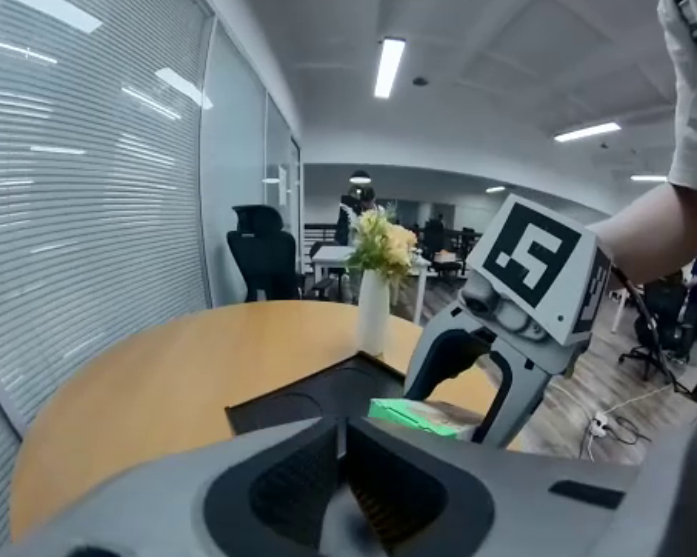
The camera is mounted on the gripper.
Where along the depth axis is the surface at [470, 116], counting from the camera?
Roughly 367.6 centimeters.
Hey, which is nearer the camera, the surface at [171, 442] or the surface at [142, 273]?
It's the surface at [171, 442].
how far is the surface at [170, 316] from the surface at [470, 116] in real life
About 523.7 centimeters apart.
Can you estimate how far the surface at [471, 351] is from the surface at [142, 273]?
Roughly 107.6 centimeters.
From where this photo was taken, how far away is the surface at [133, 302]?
About 67.7 centimeters from the camera.
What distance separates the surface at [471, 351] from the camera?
Maybe 21.0 centimeters.
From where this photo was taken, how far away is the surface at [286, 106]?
The depth is 264.2 centimeters.
